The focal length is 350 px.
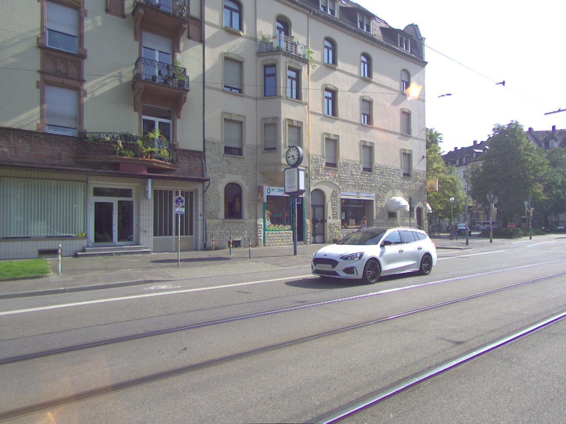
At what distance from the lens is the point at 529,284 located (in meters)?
8.02

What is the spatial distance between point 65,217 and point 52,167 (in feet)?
7.23

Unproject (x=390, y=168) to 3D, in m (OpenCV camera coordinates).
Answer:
(8.74, -3.45, 28.38)

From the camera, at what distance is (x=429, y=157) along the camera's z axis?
3865 centimetres

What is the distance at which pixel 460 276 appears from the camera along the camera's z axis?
937 centimetres

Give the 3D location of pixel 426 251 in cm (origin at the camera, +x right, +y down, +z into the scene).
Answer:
(446, 118, 1084)

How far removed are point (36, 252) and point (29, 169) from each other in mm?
3259

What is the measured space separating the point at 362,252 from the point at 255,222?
11.7 m

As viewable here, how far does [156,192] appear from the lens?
17.5 meters

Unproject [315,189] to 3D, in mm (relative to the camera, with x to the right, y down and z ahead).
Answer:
(2181, -1446, 23629)

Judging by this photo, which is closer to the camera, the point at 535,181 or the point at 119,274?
the point at 119,274

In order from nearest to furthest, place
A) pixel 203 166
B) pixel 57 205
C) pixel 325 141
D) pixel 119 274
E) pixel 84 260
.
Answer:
pixel 119 274
pixel 84 260
pixel 57 205
pixel 203 166
pixel 325 141

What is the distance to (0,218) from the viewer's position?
1369 cm

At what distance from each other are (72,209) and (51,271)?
18.3ft

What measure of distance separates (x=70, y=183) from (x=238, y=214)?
8533 mm

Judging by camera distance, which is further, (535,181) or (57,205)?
(535,181)

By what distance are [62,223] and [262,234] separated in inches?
397

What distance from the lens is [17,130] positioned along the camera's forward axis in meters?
14.1

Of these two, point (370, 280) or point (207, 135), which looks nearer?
point (370, 280)

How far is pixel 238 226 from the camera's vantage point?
65.1 ft

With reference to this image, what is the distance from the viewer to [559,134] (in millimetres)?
73517

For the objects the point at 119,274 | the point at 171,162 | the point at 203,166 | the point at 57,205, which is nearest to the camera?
the point at 119,274

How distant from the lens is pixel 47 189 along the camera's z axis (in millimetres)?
14641
